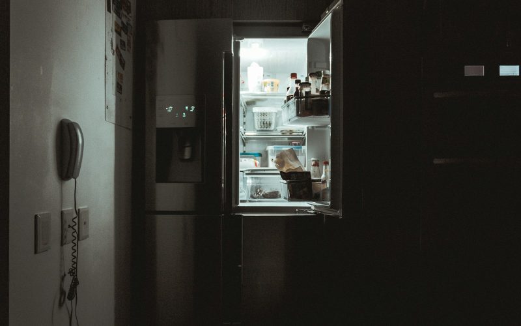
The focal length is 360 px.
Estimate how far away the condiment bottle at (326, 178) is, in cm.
198.6
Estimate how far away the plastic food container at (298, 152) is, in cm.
238.1
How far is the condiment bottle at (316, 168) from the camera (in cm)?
215.4
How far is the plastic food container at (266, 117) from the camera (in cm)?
228.9
